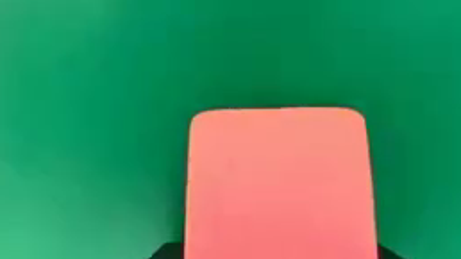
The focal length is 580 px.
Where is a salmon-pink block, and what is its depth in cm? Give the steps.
Location: (277, 245)
Opposite edges: (184, 246), (376, 246)
Size in the image = 376 - 184 = 192 px
Physical size ~ 2.9 cm
Distance from the camera = focal length * physical size / size in the image = 580 * 2.9 / 192 = 8.8 cm
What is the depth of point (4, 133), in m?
0.10
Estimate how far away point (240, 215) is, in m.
0.09
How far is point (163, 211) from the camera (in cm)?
11.0
